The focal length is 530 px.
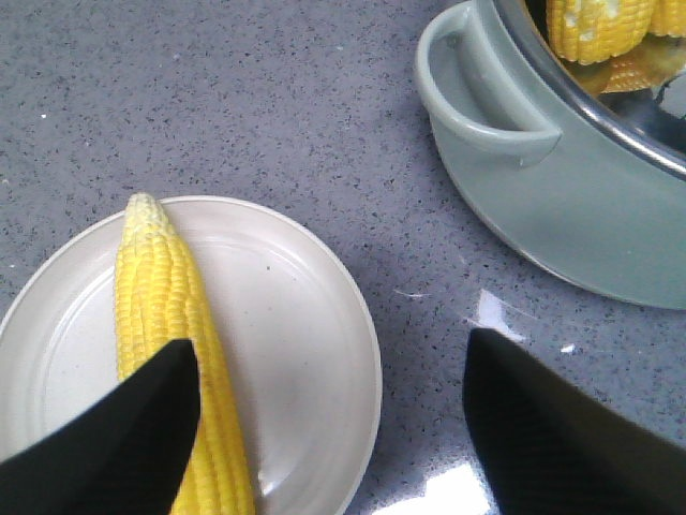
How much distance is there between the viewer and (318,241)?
28.5 centimetres

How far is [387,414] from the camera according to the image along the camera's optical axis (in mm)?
279

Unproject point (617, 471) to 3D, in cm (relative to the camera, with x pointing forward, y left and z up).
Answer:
(6.7, -3.5, -2.9)

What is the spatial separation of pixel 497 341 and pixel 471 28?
0.520 ft

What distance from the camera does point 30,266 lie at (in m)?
0.31

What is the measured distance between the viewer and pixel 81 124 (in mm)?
342

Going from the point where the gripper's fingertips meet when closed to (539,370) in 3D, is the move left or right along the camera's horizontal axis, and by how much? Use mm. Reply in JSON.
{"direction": "right", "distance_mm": 38}

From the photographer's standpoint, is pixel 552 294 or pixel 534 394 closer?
pixel 534 394

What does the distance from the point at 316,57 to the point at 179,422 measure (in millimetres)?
305

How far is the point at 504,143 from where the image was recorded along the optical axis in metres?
0.20

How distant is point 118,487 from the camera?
7.6 centimetres

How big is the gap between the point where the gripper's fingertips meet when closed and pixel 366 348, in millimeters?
152

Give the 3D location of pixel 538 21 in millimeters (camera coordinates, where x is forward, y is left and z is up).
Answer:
(282, -108, 112)

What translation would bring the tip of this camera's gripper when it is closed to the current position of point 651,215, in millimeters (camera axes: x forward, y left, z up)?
(85, -121, 38)

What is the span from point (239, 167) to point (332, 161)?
58 millimetres

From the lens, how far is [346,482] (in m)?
0.25

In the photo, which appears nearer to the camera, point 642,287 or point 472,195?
point 642,287

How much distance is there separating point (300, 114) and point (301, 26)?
0.237ft

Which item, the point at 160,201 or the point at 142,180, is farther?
the point at 142,180

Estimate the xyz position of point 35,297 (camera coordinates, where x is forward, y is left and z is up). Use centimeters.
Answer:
(27.8, 15.4, -3.2)

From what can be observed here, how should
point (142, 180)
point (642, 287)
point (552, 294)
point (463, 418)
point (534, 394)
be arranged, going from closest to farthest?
point (534, 394), point (642, 287), point (463, 418), point (552, 294), point (142, 180)

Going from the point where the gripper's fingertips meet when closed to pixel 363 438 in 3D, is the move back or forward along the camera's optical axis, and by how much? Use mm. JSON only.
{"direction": "forward", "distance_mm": 136}

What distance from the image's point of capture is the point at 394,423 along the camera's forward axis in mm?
278

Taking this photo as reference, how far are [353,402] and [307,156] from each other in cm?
15.3

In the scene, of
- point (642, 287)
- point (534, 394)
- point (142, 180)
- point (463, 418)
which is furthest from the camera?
point (142, 180)

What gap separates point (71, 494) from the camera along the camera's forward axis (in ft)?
0.21

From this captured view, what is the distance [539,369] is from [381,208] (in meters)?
0.23
